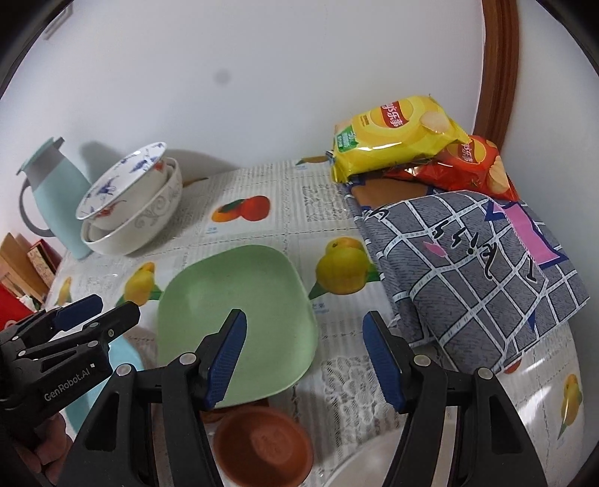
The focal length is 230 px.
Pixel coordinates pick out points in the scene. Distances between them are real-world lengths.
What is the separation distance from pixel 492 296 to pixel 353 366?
139 mm

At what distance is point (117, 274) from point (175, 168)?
0.588 feet

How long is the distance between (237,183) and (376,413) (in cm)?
35.4

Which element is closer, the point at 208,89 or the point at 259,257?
the point at 259,257

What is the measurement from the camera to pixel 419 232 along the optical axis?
19.2cm

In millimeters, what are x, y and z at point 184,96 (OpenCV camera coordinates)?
(-193, -256, 269)

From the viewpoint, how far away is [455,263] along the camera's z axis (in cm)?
17.6

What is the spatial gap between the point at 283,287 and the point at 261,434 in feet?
0.425

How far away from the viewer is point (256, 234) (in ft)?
0.882

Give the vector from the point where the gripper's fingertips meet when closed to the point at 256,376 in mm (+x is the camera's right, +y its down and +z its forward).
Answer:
(-39, 61, 36)

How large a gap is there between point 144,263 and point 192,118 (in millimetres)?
244

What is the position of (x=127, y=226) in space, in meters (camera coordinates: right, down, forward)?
(-0.212, -0.035, 0.216)

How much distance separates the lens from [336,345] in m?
0.183

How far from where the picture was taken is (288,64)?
0.857 feet

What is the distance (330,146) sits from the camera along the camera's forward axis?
0.378 metres

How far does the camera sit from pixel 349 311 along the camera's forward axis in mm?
201

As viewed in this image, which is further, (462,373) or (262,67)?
(262,67)

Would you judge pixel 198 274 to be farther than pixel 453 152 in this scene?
No

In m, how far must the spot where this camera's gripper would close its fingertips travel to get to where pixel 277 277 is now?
0.088

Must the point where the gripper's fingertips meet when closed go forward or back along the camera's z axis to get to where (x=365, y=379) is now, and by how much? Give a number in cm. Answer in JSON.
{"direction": "forward", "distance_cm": 3.1}

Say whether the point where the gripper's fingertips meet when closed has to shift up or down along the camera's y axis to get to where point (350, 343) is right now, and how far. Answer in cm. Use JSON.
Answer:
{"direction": "down", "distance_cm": 3.8}

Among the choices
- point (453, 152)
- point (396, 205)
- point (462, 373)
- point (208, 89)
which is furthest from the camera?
point (208, 89)

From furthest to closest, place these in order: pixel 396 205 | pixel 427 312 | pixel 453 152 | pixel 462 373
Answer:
pixel 453 152
pixel 396 205
pixel 427 312
pixel 462 373

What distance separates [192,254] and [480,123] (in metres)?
0.585

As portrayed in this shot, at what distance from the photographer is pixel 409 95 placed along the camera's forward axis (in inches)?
12.07

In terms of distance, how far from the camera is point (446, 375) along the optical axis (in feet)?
0.202

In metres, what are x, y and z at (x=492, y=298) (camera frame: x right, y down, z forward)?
(0.166, 0.038, 0.152)
